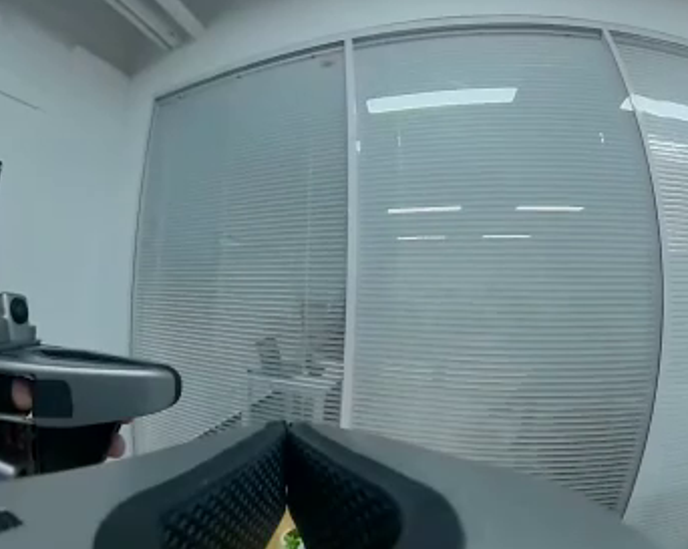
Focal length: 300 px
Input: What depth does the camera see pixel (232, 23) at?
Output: approx. 1347 millimetres
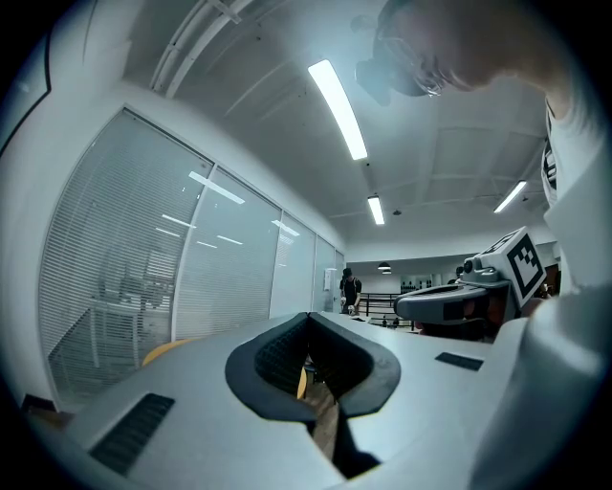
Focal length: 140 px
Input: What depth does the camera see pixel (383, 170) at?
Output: approx. 2840 millimetres
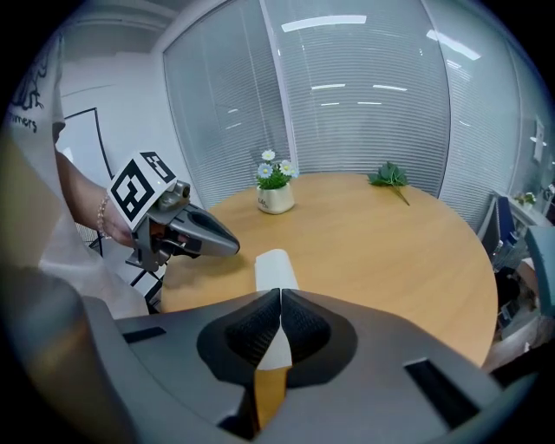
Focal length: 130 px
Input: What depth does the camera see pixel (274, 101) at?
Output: approx. 683 millimetres
